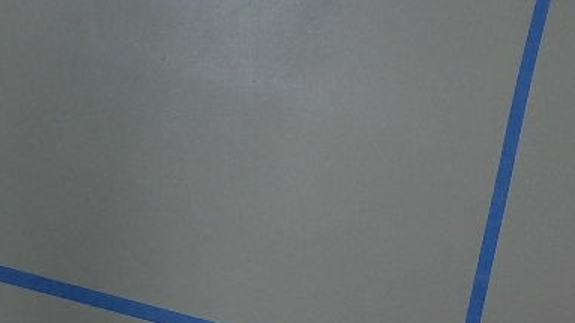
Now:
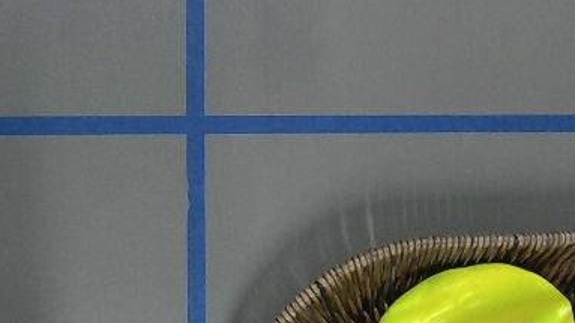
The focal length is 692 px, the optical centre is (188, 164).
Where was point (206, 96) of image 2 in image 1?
out of view
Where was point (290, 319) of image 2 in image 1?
out of view
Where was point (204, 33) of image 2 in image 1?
[481, 321]
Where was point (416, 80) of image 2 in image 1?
out of view
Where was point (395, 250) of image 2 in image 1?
out of view
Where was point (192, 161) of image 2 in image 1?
out of view
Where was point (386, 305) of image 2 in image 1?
out of view
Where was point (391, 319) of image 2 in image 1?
out of view
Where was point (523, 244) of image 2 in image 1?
out of view
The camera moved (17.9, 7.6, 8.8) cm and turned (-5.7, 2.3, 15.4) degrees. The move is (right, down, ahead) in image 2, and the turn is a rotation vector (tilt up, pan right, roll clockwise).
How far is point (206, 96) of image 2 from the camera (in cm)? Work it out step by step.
Match in image 1: out of view, so can't triangulate
Depth by eye ≈ 37.8 cm
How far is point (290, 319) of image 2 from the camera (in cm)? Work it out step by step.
Match in image 1: out of view, so can't triangulate
Depth by eye ≈ 34.1 cm
